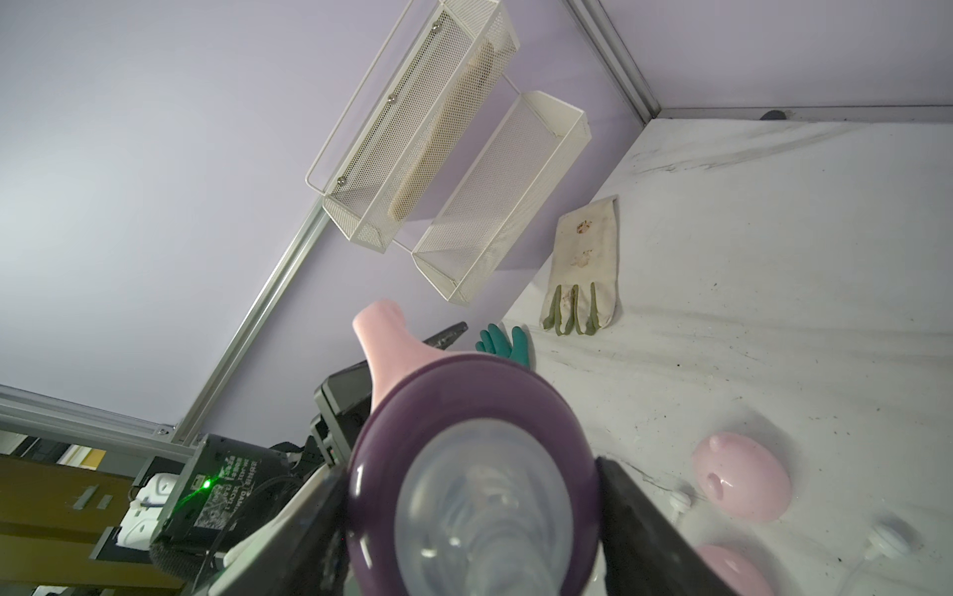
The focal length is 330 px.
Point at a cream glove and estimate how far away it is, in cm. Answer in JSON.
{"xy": [580, 294], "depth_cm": 55.9}
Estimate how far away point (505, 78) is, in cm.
54.6
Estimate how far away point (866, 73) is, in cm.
36.8
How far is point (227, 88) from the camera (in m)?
0.463
